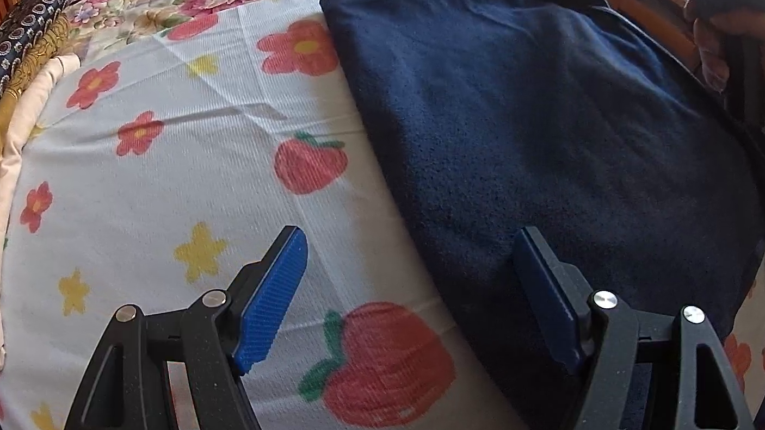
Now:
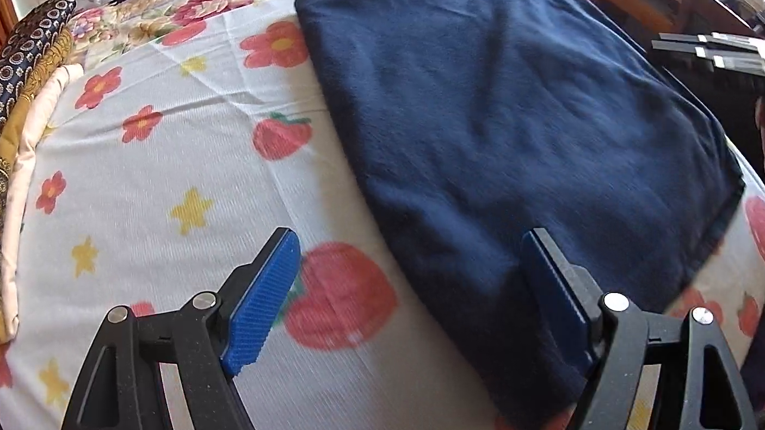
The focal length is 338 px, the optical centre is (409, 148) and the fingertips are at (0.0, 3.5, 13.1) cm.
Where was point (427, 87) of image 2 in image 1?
[480, 111]
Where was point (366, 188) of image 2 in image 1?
[418, 237]
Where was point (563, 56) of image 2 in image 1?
[619, 83]
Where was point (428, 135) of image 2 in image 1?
[487, 171]
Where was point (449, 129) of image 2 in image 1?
[508, 164]
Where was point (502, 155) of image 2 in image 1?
[566, 197]
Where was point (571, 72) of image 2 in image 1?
[628, 102]
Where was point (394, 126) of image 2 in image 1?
[448, 160]
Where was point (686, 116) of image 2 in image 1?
[730, 155]
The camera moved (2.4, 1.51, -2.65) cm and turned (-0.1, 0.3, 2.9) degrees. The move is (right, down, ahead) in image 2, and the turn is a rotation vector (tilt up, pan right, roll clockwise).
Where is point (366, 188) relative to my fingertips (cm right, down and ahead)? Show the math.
In image 1: (418, 237)
Lens distortion: small
Without the rotation = (418, 237) rotated by (0.1, -0.3, -2.9) degrees = (421, 236)
Parallax in x = 421 - 366 = 55 px
Pixels from centre = 421 - 409 = 12 px
Depth = (focal length × move right - pixels from centre × move ahead) / parallax = (338 × 2.4 - 12 × (-2.65)) / 55 = (811.2 - (-31.8)) / 55 = 843 / 55 = 15.3 cm
Right of the camera = (x - centre x) × depth / focal length = (366 - 409) × 15.3 / 338 = -1.9 cm
Down from the camera = (y - centre y) × depth / focal length = (188 - 148) × 15.3 / 338 = 1.8 cm
From the fingertips = (right, down, depth) - fingertips = (-1.9, 1.8, 15.3) - (0.0, 3.5, 13.1) = (-1.9, -1.7, 2.2) cm
Between the fingers? no
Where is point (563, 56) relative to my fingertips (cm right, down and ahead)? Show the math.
In image 1: (619, 83)
Lens distortion: too large to triangulate
Estimated depth ≈ 21.2 cm
Right of the camera ≈ 10.8 cm
Down from the camera ≈ -6.4 cm
From the fingertips = (right, down, depth) - fingertips = (10.8, -6.4, 21.2) - (0.0, 3.5, 13.1) = (10.8, -9.9, 8.1) cm
Between the fingers? no
